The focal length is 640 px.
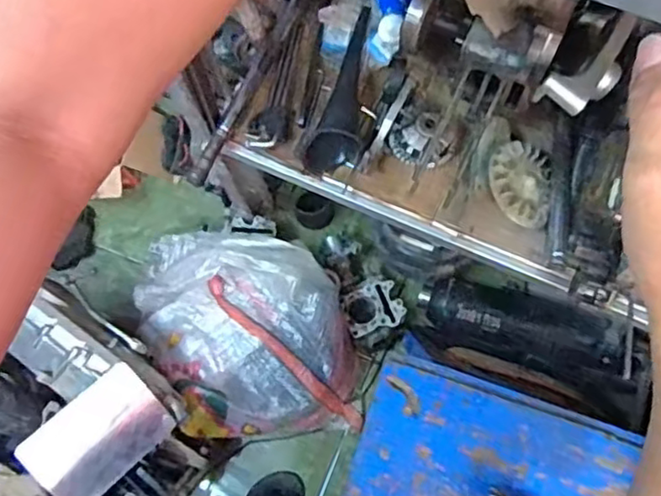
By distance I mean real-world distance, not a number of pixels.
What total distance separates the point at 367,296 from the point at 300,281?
7.70 inches

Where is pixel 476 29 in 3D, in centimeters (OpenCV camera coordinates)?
(18.7, -28.0, 81.8)

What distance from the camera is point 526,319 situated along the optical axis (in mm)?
1246

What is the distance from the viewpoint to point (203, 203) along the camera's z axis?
1474 mm

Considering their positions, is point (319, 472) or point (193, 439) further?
point (319, 472)

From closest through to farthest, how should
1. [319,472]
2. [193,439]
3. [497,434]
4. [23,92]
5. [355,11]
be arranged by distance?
1. [23,92]
2. [497,434]
3. [355,11]
4. [193,439]
5. [319,472]

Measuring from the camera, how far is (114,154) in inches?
9.84

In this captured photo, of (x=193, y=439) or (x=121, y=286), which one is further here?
(x=121, y=286)

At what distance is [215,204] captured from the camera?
1.475 m

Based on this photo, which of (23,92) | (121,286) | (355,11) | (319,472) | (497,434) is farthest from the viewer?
(121,286)

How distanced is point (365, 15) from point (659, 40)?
75.2 centimetres

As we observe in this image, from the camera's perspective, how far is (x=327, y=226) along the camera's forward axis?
57.06 inches

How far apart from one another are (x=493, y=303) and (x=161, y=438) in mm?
666

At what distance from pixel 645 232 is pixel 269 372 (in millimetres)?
991

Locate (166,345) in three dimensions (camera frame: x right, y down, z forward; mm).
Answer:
(-309, 185, 1205)

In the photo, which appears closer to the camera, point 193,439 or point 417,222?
point 417,222

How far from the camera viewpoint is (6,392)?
1.027 meters

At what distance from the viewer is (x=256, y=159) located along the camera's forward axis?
956 mm

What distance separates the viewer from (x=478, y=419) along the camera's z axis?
2.879 ft

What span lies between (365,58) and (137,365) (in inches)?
24.26

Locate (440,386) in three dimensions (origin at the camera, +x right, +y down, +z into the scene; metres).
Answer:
(0.153, 0.193, 0.890)

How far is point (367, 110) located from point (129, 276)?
76.2 cm

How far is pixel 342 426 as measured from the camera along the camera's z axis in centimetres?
132.6
